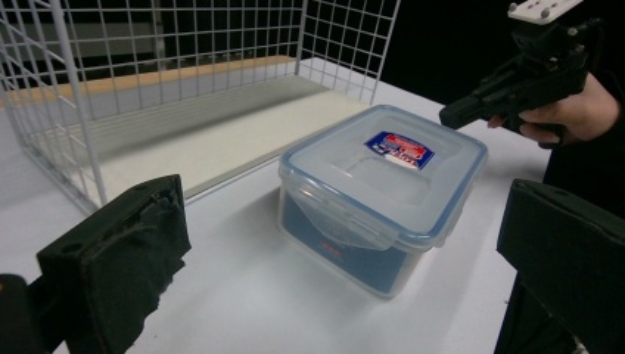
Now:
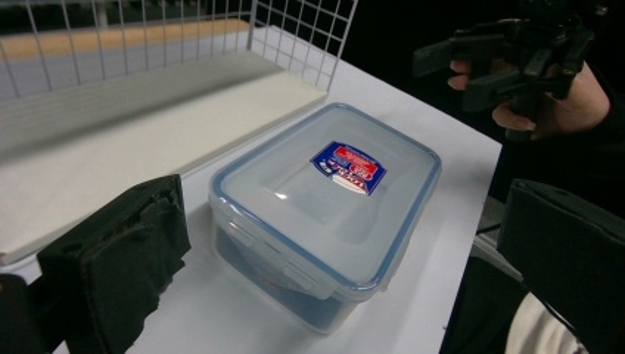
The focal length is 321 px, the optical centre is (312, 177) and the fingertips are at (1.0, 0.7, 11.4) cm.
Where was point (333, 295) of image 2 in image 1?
[395, 245]
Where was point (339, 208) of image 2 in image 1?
[394, 178]
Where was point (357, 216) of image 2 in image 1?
[411, 184]
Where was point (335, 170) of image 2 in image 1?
[387, 151]
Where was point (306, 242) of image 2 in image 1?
[367, 201]
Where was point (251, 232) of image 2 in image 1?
[317, 194]
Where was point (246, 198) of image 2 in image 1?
[312, 169]
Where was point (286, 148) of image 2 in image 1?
[342, 135]
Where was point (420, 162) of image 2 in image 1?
[467, 149]
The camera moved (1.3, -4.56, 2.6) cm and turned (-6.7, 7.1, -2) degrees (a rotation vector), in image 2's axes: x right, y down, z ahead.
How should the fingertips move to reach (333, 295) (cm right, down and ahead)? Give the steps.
Same point in image 1: (395, 245)
Lens distortion: small
With the camera's turn undone = (395, 245) rotated by (6.7, -7.1, 2) degrees = (351, 207)
Parallax in y = 207 - 295 = -88 px
Pixels from centre = 207 - 177 = 30 px
Depth = (focal length · move down - pixels from centre · move ahead) / parallax = (321 · (-4.56) - 30 · 2.6) / (-88) = (-1463.76 - 78) / (-88) = -1541.76 / (-88) = 17.5 cm
Right of the camera = (x - centre x) · depth / focal length = (333 - 312) · 17.5 / 321 = 1.1 cm
Down from the camera = (y - centre y) · depth / focal length = (295 - 177) · 17.5 / 321 = 6.4 cm
Offset = (right, down, depth) - fingertips = (1.1, 6.4, 17.5) - (1.0, 0.7, 11.4) = (0.1, 5.7, 6.1) cm
Between the fingers? no
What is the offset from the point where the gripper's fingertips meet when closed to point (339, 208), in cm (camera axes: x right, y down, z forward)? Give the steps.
Same point in image 1: (394, 178)
Lens distortion: small
With the camera's turn undone = (394, 178) rotated by (6.7, -7.1, 2) degrees = (354, 143)
Parallax in y = 143 - 208 = -65 px
Pixels from centre = 143 - 177 = -34 px
Depth = (focal length · move down - pixels from centre · move ahead) / parallax = (321 · (-4.56) - (-34) · 2.6) / (-65) = (-1463.76 - (-88.4)) / (-65) = -1375.36 / (-65) = 21.2 cm
Right of the camera = (x - centre x) · depth / focal length = (339 - 312) · 21.2 / 321 = 1.8 cm
Down from the camera = (y - centre y) · depth / focal length = (208 - 177) · 21.2 / 321 = 2.0 cm
Offset = (right, down, depth) - fingertips = (1.8, 2.0, 21.2) - (1.0, 0.7, 11.4) = (0.8, 1.3, 9.8) cm
Between the fingers? no
